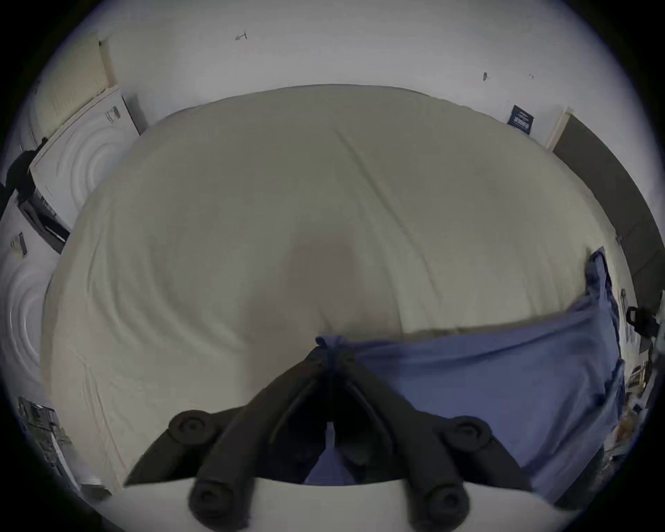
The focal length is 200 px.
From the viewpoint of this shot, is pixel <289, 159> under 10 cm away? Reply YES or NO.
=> NO
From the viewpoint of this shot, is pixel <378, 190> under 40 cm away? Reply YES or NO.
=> YES
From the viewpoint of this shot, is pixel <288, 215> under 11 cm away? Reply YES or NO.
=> NO
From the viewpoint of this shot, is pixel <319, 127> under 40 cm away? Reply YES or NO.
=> YES
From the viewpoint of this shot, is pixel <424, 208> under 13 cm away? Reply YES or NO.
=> NO
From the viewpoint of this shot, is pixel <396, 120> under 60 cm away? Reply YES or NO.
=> YES
